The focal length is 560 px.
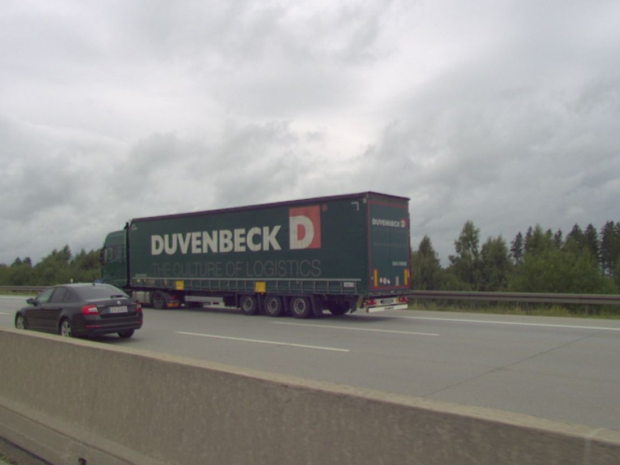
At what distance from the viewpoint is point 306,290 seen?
62.7 ft

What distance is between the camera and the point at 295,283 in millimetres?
19504

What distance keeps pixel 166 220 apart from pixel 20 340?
33.7 feet

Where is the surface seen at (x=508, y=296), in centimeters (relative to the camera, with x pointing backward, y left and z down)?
(-2052, -723, 228)

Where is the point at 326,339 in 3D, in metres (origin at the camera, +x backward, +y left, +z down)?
(-14.04, -0.40, 2.60)

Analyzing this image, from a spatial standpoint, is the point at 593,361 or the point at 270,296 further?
the point at 270,296

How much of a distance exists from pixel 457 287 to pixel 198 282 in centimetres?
1038

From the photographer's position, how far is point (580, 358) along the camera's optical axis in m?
10.5

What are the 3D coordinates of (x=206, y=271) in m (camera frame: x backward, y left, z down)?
(-22.57, 4.17, 1.51)

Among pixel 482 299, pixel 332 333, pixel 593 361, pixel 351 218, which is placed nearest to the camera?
pixel 593 361

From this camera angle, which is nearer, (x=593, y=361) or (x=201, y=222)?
(x=593, y=361)

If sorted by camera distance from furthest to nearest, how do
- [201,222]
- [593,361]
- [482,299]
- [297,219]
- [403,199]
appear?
[201,222], [482,299], [297,219], [403,199], [593,361]

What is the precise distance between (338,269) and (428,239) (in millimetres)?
3216

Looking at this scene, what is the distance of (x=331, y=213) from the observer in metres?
18.5

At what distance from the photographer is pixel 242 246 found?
21.2 m

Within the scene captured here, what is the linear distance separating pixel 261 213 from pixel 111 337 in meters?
9.40

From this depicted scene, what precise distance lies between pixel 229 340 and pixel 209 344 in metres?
0.88

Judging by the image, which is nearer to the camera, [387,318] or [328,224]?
[328,224]

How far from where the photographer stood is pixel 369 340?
13629mm

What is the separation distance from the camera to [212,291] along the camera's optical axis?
73.4 feet

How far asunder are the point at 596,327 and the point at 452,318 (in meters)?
4.62

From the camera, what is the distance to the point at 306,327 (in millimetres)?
16842

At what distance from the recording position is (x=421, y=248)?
16407 millimetres
